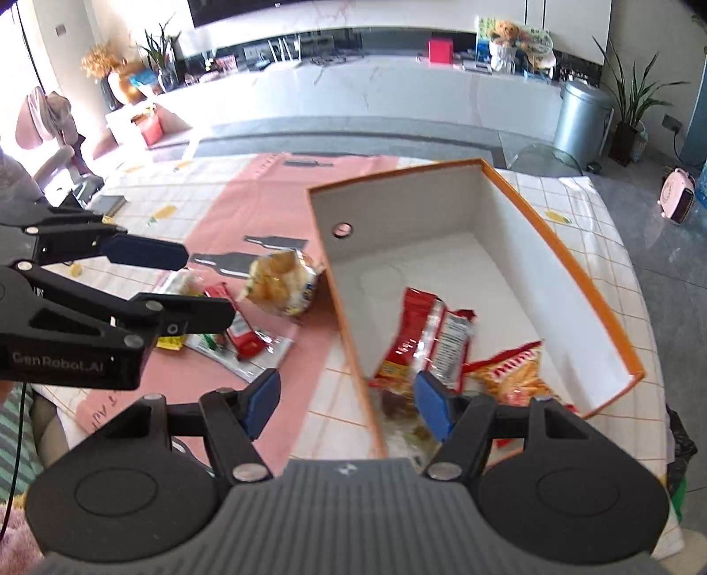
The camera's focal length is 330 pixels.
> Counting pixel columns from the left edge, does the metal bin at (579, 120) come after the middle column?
Yes
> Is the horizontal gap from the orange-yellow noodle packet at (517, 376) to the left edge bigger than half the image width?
Yes
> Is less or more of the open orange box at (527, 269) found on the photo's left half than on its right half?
Less
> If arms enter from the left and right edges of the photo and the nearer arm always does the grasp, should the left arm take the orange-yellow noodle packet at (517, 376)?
No
